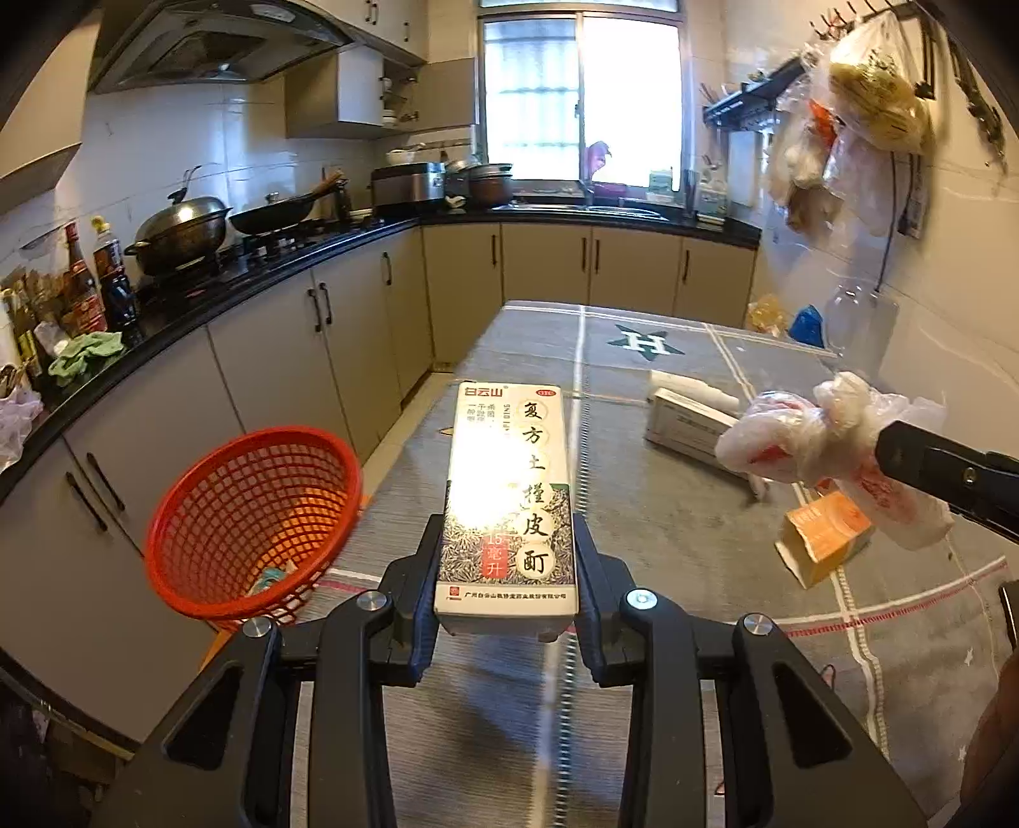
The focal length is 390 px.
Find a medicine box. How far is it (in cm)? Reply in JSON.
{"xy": [508, 497], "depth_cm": 10.2}
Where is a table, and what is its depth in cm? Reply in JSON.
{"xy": [484, 733], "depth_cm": 13.9}
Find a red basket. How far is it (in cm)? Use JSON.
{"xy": [249, 491], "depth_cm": 33.1}
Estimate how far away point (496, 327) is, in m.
0.522
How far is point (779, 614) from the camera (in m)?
0.179
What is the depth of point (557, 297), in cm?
157.6
